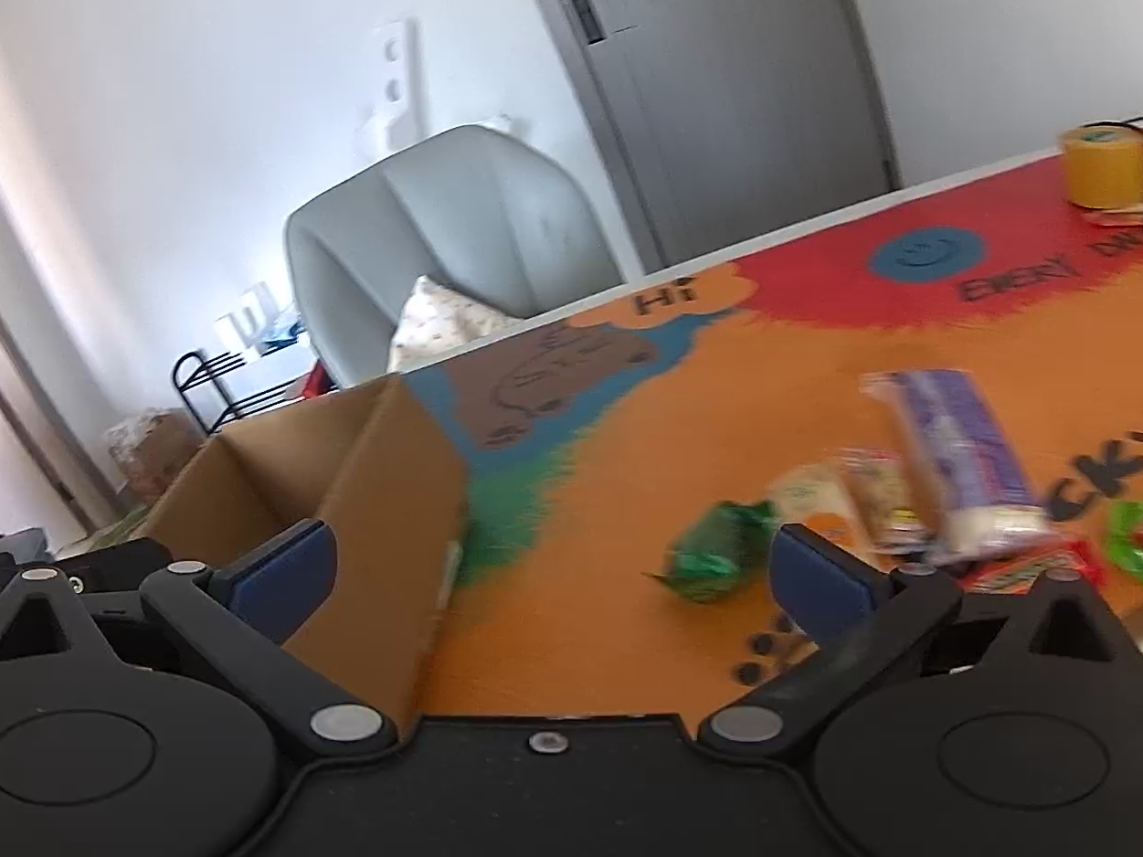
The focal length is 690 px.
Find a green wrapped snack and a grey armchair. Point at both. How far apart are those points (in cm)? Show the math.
Green wrapped snack: pixel (713, 547), depth ≈ 26.9 cm
Grey armchair: pixel (448, 227), depth ≈ 103.8 cm
Difference in the image plane ≈ 36.3 cm
Depth difference = 103.8 - 26.9 = 76.9 cm
Total distance = √(difference in the image plane² + depth difference²) = √(36.3² + 76.9²) = 85.0 cm
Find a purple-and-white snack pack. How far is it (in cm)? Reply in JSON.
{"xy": [959, 456], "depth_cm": 24.9}
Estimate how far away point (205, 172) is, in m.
2.01
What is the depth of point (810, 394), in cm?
38.3
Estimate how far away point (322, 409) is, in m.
0.39
